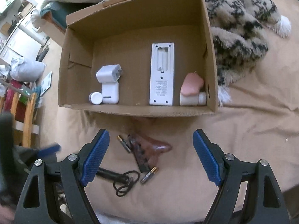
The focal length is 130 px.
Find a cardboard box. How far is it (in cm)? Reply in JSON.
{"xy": [79, 52], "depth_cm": 26.6}
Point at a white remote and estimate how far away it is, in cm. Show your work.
Position in the image: (162, 75)
Edges: (150, 73), (174, 74)
Span in pixels = sqrt((174 - 150)**2 + (74 - 73)**2) = 24 px
True span ~ 4.4 cm
Distance = focal length * true span / span in pixels = 130 * 4.4 / 24 = 23.8 cm
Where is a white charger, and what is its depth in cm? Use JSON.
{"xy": [109, 79], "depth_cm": 26.1}
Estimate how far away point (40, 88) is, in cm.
123.1
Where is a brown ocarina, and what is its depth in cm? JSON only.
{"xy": [151, 147], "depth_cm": 23.0}
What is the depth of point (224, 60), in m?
0.222
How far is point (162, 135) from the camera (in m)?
0.234
